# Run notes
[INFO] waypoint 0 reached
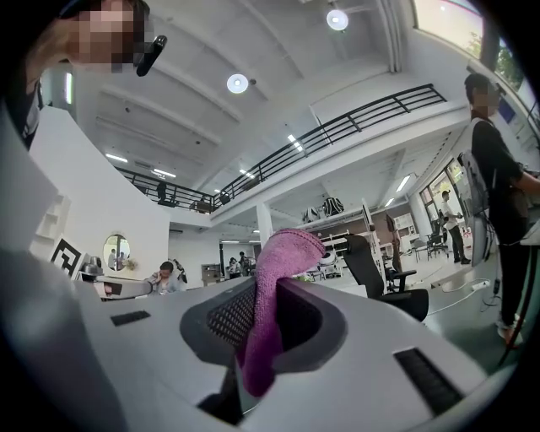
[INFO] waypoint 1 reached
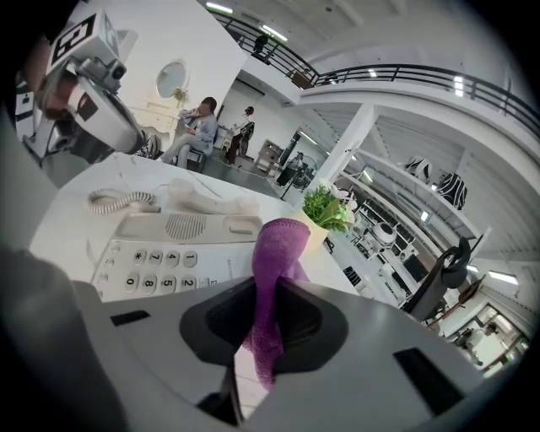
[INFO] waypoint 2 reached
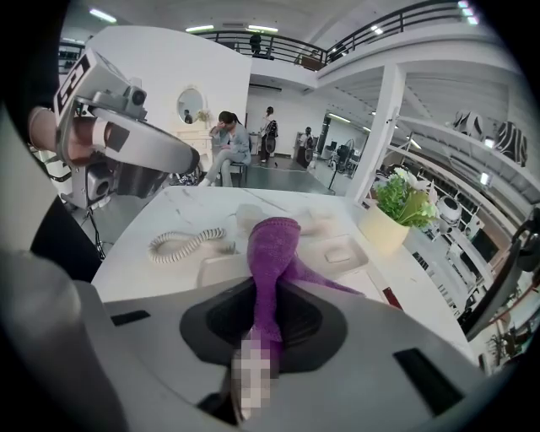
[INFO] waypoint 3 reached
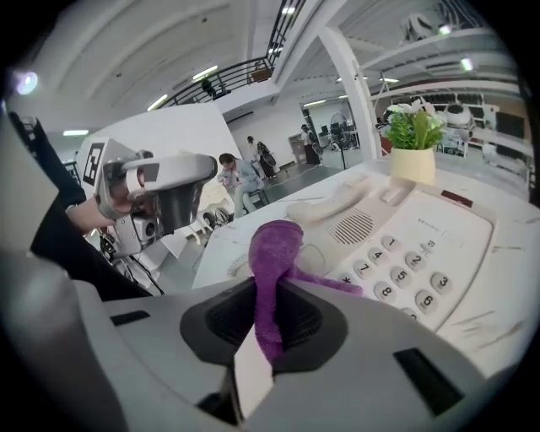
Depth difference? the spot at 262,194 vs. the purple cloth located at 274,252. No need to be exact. 2.2 m
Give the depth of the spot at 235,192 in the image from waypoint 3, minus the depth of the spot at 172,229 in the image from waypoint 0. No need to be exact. -2.4 m
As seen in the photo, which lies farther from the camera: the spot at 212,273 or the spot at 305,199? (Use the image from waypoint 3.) the spot at 305,199
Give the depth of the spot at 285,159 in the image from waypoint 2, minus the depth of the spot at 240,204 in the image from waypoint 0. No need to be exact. 1.3 m
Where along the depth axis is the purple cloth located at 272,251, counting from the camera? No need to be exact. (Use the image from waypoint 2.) 0.1 m
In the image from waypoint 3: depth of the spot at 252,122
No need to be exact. 4.1 m
